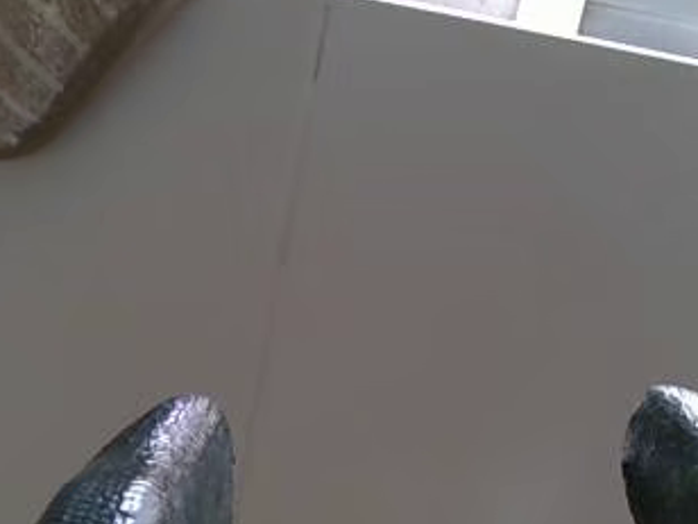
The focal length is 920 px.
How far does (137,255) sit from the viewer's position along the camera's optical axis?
279 millimetres

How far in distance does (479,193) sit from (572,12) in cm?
8.1

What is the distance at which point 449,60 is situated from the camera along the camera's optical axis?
25.1cm

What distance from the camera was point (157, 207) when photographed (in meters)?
0.275

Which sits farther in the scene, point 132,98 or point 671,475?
point 132,98

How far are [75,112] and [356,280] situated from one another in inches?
3.66

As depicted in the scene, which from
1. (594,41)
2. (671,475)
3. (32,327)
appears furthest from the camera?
(32,327)

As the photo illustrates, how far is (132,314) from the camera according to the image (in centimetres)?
28.4

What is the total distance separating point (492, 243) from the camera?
258 millimetres

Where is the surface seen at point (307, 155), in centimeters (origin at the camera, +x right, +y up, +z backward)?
(-1.2, 2.9, -26.3)

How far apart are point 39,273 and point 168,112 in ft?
0.219

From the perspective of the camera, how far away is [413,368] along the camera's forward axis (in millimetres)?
269

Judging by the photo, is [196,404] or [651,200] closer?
[196,404]

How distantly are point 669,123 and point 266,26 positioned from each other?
0.111 meters

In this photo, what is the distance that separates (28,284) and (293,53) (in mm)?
111

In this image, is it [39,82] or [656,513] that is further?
[39,82]

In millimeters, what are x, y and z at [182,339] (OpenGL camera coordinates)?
(-52, -24, -282)

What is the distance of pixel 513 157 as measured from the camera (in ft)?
0.828

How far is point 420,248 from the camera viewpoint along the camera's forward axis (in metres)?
0.262

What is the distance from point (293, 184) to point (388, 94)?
3.7cm

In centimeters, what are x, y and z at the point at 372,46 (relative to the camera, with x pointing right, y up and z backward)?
(0.6, 5.7, -25.4)

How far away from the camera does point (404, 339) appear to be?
268 mm

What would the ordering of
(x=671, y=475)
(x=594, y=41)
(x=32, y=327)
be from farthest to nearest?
1. (x=32, y=327)
2. (x=594, y=41)
3. (x=671, y=475)
